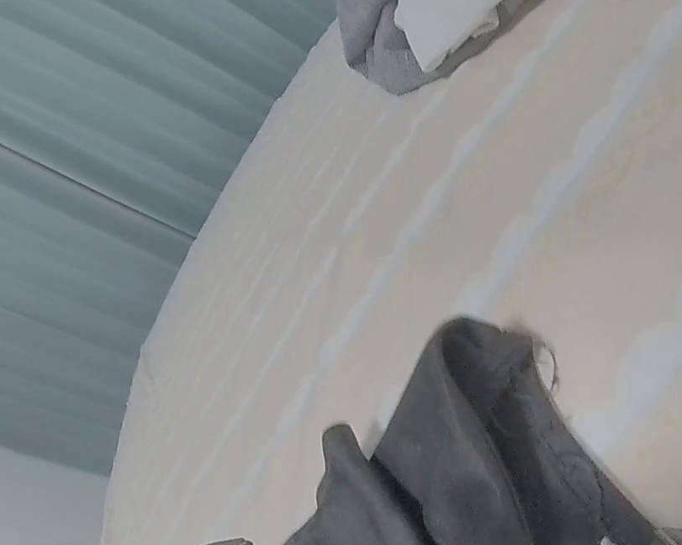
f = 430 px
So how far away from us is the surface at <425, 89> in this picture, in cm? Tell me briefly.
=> 31.2 centimeters, roughly.
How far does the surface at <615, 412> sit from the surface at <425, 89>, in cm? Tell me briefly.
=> I'd say 27.6 centimeters.
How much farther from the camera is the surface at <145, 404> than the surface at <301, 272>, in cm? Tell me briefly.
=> 53.4 centimeters, approximately.
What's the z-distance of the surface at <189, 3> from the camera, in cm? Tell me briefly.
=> Roughly 130.2 centimeters from the viewpoint.
